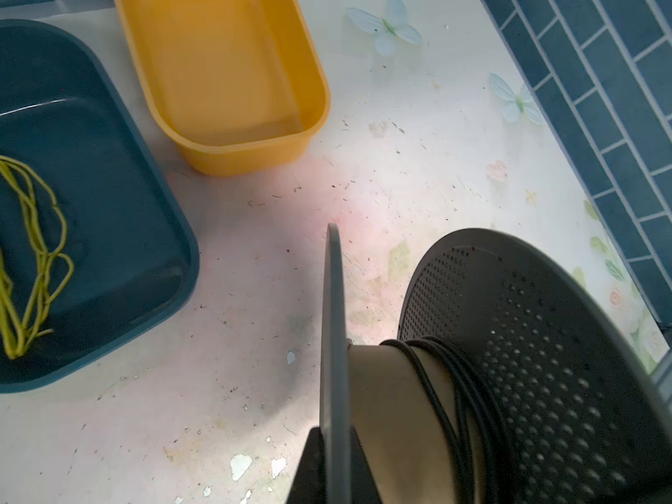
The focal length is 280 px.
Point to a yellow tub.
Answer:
[243, 145]

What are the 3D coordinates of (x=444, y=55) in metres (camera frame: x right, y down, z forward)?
(0.165, -0.278, 0.461)

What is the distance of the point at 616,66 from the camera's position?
463 mm

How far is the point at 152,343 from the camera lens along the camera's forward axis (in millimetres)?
251

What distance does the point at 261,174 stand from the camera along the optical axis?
0.323m

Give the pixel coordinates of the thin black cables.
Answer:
[455, 393]

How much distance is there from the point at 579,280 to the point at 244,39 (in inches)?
22.20

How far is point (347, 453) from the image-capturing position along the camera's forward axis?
0.061 meters

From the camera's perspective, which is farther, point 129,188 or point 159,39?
point 159,39

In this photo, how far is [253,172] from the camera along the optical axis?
32.1 cm

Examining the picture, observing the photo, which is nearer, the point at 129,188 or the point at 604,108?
the point at 129,188

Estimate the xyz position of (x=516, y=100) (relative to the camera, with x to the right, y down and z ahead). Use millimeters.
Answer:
(295, -228, 489)

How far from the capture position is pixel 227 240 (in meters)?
0.294

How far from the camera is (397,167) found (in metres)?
0.383

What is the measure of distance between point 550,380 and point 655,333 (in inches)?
23.74

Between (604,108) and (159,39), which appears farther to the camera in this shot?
(604,108)

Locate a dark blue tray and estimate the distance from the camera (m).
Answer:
[125, 204], 0.270 m

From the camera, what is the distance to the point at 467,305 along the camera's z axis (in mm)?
126

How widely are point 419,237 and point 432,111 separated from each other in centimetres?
18.4

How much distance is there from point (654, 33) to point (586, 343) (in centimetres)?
58.8
